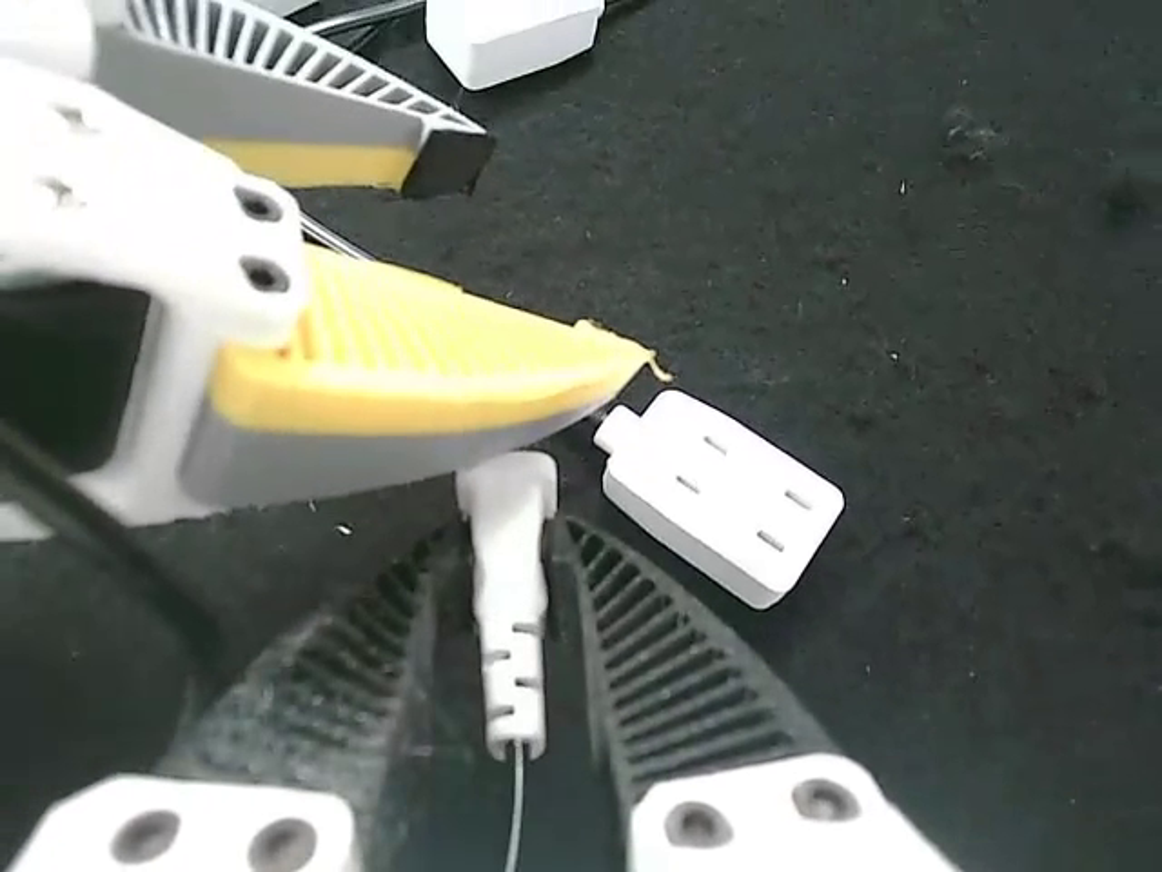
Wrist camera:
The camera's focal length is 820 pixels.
**If the white outlet socket were picked up and set down at the white two-prong plug, which way would it have moved across the image: left or right?
A: right
B: left**
B

**Against the white outlet socket, is the white two-prong plug nearer to or farther from the camera? Choose closer or farther.
A: farther
B: closer**
B

**Is the white outlet socket too wide for a parallel gripper with a 70 millimeters stroke?
A: Yes
B: No**
B

